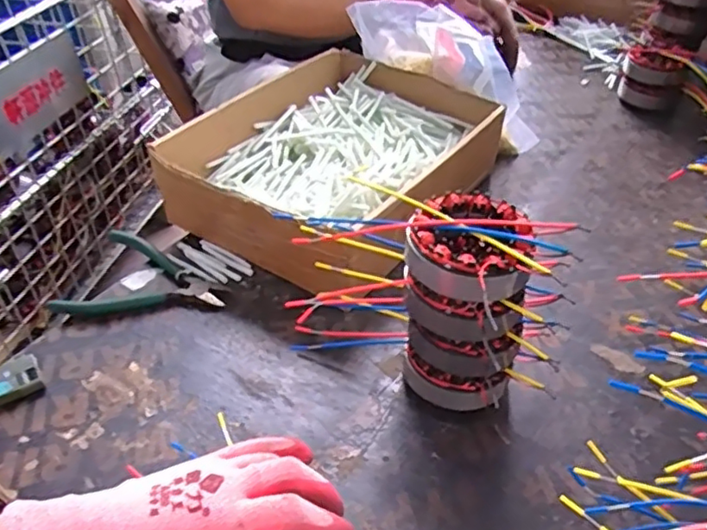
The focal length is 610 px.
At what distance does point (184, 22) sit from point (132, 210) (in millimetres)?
428

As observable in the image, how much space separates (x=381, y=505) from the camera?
0.415 m

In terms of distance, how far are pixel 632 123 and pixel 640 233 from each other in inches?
10.33

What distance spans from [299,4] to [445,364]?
0.686 m

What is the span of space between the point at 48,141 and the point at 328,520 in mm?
962

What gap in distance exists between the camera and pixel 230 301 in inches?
22.10

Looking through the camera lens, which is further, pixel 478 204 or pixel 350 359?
pixel 350 359

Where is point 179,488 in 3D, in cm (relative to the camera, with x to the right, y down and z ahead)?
(-9.6, 12.5, 33.9)

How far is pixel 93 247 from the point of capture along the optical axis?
1264 millimetres

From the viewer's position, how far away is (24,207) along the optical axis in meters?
1.050

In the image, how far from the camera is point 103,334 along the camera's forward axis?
1.753 ft

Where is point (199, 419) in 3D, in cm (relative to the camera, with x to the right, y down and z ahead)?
(-11.7, 11.9, 47.1)

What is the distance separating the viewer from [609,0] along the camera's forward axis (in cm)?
106.2

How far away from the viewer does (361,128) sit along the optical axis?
709 mm

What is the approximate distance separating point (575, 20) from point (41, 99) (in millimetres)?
909

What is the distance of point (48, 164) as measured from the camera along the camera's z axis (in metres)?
1.103

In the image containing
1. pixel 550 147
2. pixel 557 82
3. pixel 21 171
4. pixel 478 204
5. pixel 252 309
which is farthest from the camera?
pixel 21 171

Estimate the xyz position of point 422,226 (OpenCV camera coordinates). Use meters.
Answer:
(0.046, -0.025, 0.402)

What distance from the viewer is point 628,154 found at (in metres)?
0.789

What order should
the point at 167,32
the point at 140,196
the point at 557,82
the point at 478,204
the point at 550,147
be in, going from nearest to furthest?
the point at 478,204, the point at 550,147, the point at 557,82, the point at 167,32, the point at 140,196

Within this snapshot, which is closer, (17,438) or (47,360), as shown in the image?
(17,438)

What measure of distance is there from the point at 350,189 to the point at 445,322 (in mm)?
202

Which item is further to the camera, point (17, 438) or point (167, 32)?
point (167, 32)
